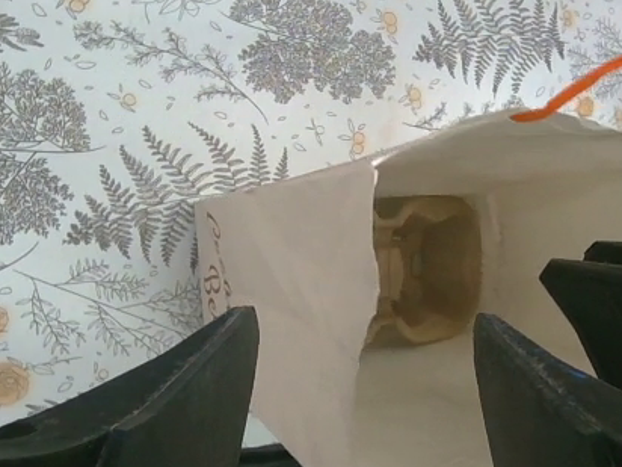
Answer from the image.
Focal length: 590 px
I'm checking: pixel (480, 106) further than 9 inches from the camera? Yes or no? Yes
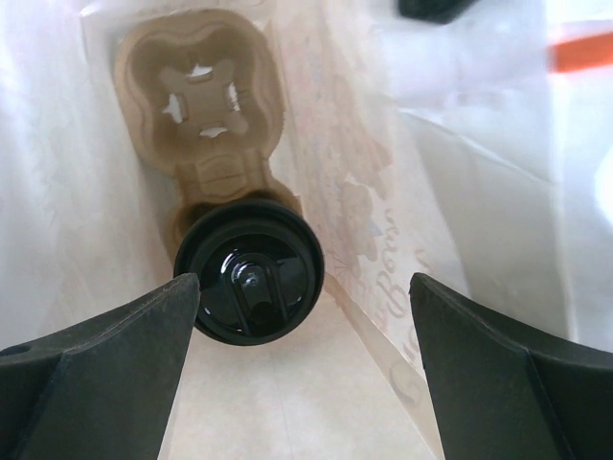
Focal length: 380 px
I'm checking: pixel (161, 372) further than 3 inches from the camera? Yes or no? Yes
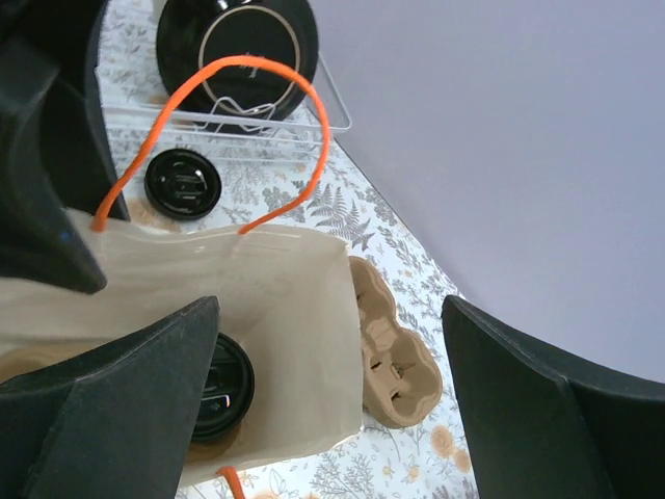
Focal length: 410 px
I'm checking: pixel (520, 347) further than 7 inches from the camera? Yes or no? No
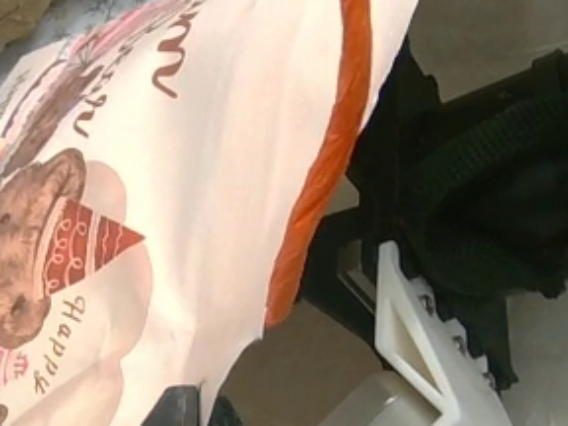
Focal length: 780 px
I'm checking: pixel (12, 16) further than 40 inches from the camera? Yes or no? No
